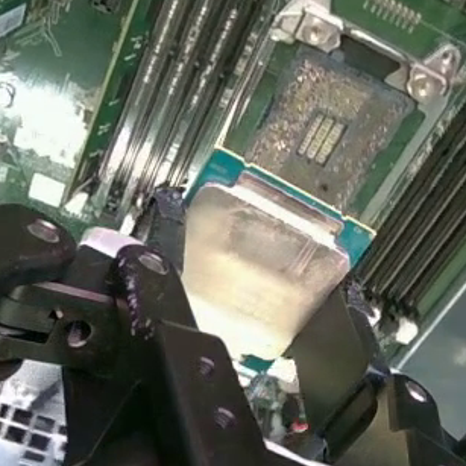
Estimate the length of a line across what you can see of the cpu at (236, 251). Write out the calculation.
Physical size ≈ 4.0 cm
Edge pixels: (186, 221), (321, 303)
Size in the image = √((321 − 186)² + (303 − 221)²) = 158 px
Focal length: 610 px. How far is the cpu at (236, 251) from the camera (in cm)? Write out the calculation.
Depth = focal length × physical size ÷ size in the image = 610 × 4.0 ÷ 158 = 15.4 cm
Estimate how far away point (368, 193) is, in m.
0.253
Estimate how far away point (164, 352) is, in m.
0.086
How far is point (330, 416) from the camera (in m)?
0.129
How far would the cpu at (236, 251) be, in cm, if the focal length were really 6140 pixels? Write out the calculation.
Depth = focal length × physical size ÷ size in the image = 6140 × 4.0 ÷ 158 = 155.4 cm
